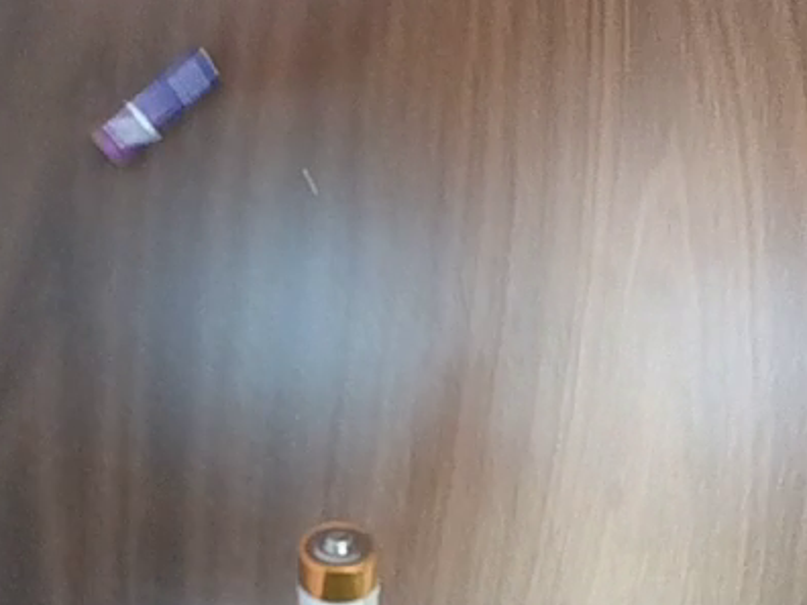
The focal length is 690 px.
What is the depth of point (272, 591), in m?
0.18
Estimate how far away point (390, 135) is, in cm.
20.0
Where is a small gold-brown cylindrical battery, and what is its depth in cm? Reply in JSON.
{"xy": [337, 575], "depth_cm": 8.0}
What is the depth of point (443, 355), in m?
0.19
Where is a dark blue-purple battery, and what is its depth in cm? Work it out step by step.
Location: (153, 104)
Opposite edges: (104, 156), (209, 59)
Apparent size = √((209 - 104)² + (156 - 59)²) = 143 px
Real size ≈ 4.4 cm
Distance = focal length · real size / apparent size = 690 · 4.4 / 143 = 21.2 cm
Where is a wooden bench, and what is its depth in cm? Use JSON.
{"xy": [598, 312], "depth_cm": 18.8}
